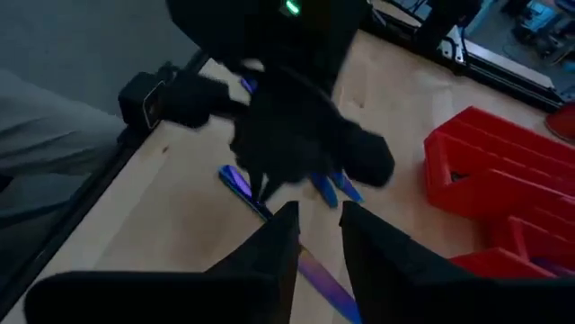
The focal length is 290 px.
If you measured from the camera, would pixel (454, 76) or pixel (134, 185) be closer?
That's pixel (134, 185).
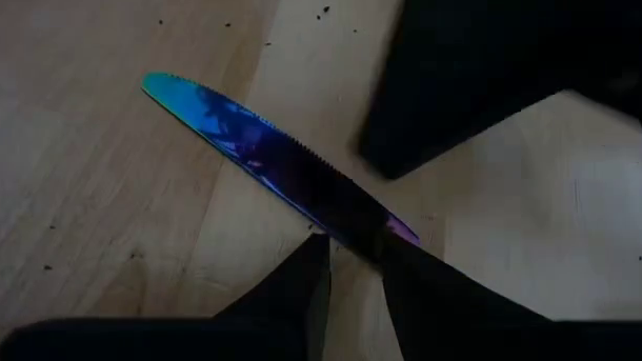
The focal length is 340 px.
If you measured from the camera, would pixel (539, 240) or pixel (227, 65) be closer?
That's pixel (227, 65).
